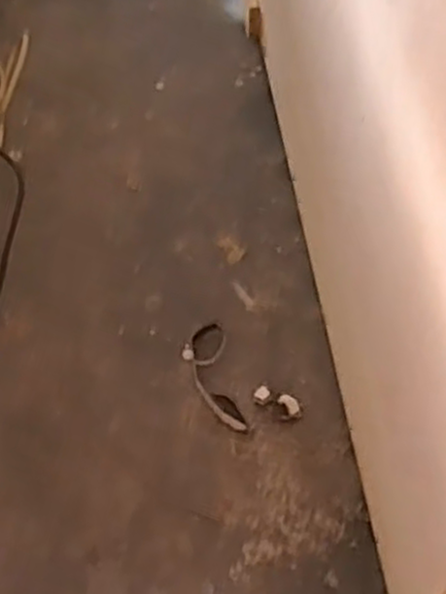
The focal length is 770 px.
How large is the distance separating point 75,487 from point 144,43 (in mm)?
760

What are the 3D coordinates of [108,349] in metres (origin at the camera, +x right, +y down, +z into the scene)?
(-0.136, 0.062, 0.914)

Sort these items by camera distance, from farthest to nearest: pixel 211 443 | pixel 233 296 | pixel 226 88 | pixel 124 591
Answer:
1. pixel 226 88
2. pixel 233 296
3. pixel 211 443
4. pixel 124 591

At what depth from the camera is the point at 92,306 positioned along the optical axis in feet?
3.108

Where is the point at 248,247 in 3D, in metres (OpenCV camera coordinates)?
(0.032, -0.065, 1.003)

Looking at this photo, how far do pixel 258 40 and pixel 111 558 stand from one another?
81.7 centimetres

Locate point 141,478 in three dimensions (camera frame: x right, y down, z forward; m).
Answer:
(-0.086, 0.188, 0.824)

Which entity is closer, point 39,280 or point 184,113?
point 39,280

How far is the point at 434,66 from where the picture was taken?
462 mm

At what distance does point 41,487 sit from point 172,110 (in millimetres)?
600

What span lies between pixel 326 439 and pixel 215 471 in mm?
126

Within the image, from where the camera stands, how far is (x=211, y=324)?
0.928 metres

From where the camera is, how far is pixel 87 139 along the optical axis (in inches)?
43.80

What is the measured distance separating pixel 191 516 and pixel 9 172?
1.775ft

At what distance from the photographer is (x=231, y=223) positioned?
40.37 inches

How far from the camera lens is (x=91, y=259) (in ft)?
3.223

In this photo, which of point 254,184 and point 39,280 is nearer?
point 39,280

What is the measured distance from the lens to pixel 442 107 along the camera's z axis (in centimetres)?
46.0

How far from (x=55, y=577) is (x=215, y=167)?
573 mm

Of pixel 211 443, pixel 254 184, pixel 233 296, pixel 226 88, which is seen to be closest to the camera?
pixel 211 443

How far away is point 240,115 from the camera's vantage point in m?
1.142

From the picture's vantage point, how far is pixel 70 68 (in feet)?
3.967

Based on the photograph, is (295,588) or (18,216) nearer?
(295,588)
